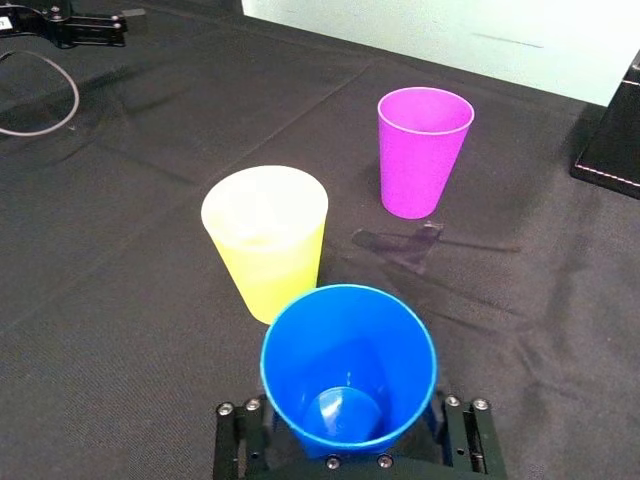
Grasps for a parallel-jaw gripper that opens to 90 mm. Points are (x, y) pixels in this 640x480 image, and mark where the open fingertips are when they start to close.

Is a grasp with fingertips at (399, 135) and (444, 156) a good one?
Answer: No

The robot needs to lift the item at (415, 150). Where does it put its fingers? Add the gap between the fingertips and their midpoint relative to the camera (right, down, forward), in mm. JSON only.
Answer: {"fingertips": [[360, 139], [478, 155]], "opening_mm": 84, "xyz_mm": [68, -71, 283]}

